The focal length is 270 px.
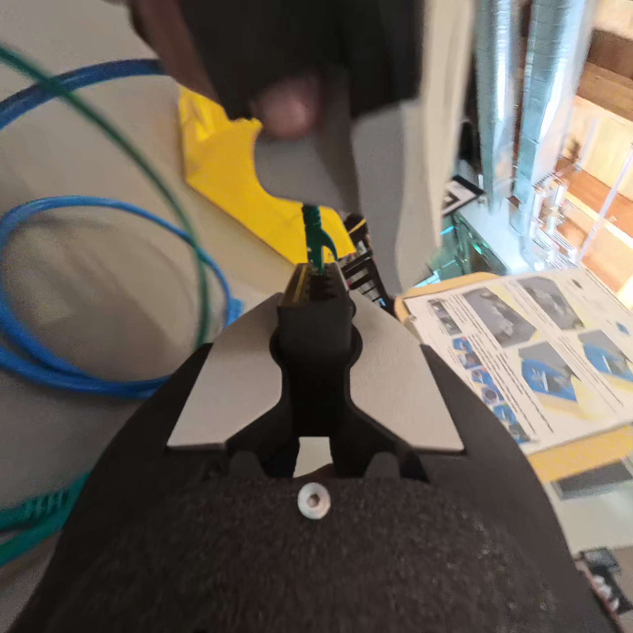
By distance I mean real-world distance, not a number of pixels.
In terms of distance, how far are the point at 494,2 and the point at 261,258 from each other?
402.3cm

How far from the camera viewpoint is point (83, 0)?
1.043 feet

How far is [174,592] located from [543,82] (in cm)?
414.9

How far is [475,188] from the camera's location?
1.01 metres

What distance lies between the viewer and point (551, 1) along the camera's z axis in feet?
7.08

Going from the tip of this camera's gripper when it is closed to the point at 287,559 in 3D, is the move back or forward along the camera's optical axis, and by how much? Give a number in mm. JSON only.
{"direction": "back", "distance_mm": 101}

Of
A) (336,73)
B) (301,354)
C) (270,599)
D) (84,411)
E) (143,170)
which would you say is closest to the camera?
(270,599)

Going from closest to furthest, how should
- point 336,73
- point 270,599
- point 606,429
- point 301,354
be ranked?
point 270,599, point 336,73, point 301,354, point 606,429

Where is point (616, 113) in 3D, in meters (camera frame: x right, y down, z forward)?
(2.821, -1.912, 2.498)

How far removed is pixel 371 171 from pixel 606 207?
14.713 ft

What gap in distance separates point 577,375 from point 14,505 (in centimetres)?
60.4

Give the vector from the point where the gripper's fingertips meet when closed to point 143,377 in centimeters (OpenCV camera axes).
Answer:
(-10.3, 4.6, 1.7)

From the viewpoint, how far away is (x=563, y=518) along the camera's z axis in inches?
179.93

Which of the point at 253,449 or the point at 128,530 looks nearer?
the point at 128,530

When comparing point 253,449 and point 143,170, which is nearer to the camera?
point 253,449

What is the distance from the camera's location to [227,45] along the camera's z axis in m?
0.06

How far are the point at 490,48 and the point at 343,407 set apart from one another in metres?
4.47

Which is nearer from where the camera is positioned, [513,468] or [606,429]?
[513,468]

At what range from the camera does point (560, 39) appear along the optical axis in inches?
88.94

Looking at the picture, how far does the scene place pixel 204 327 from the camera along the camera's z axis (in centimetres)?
21.6

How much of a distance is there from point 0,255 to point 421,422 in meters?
0.20

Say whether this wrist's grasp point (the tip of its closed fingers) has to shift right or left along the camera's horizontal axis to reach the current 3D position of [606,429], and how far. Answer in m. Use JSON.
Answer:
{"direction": "right", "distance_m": 0.403}

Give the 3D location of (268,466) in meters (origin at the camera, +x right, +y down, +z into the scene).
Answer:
(-0.015, 0.046, 0.082)

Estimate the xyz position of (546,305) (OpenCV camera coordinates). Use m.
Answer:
(0.423, -0.020, 0.488)

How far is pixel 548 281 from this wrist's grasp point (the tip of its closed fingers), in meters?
0.60

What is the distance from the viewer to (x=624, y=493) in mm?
4414

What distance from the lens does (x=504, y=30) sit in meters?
2.68
